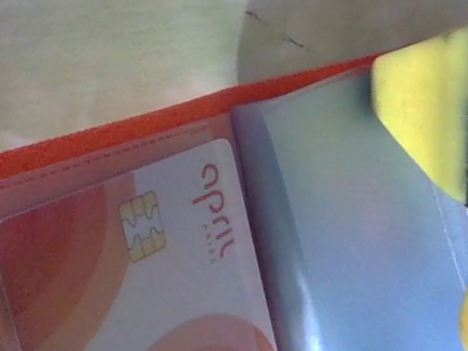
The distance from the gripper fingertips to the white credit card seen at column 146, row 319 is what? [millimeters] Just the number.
17
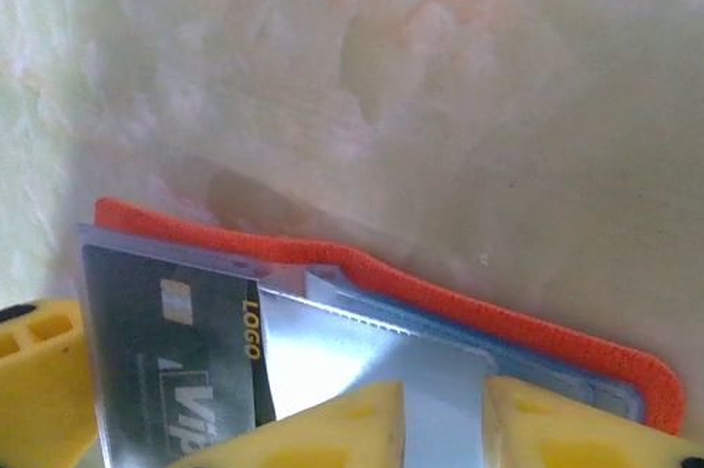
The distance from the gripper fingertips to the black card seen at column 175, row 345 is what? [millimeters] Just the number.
69
